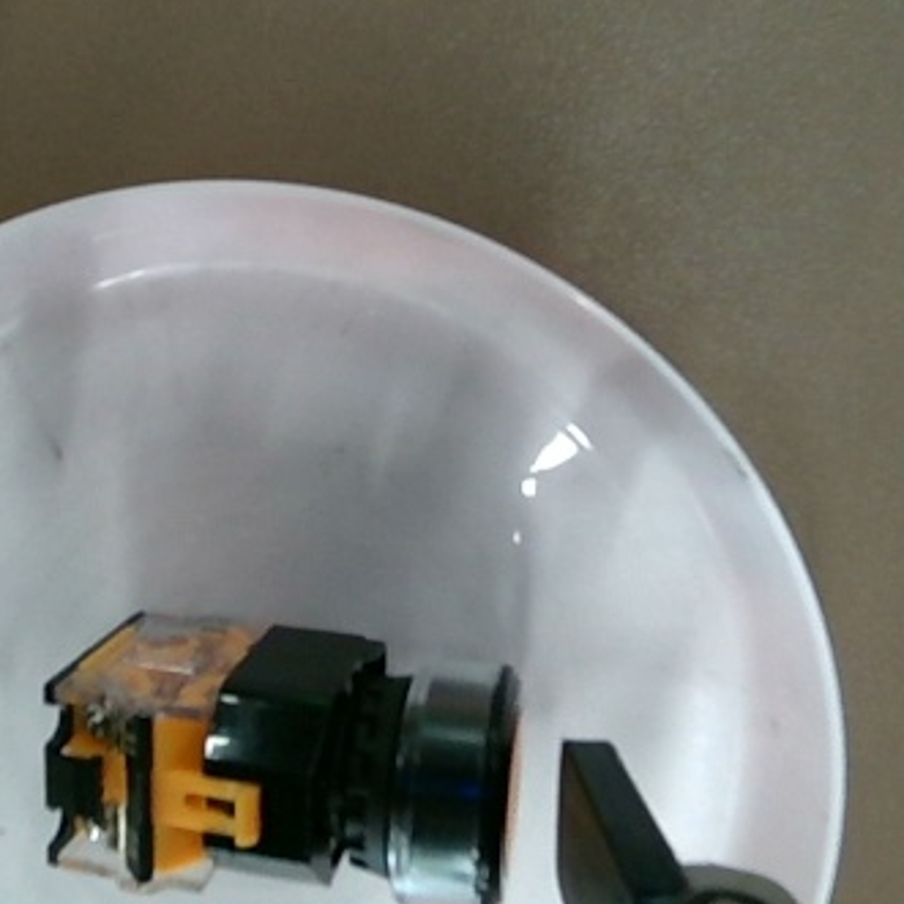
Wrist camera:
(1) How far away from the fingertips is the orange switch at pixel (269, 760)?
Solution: 2 cm
